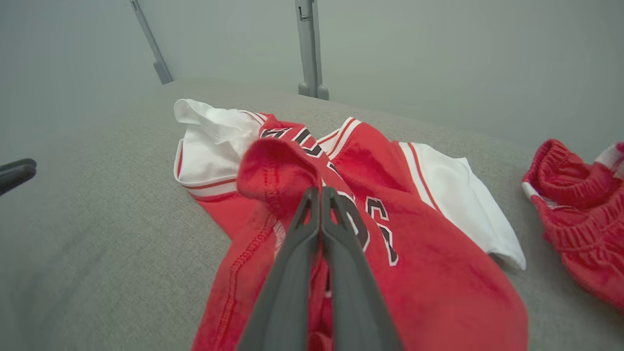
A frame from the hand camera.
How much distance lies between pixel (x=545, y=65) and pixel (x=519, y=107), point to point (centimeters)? 8.7
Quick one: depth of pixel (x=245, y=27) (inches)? 30.1
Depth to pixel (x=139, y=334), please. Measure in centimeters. 17.0
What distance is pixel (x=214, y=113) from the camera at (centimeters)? 22.1
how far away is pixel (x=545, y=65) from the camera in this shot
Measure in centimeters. 42.5
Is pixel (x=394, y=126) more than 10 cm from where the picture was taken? yes
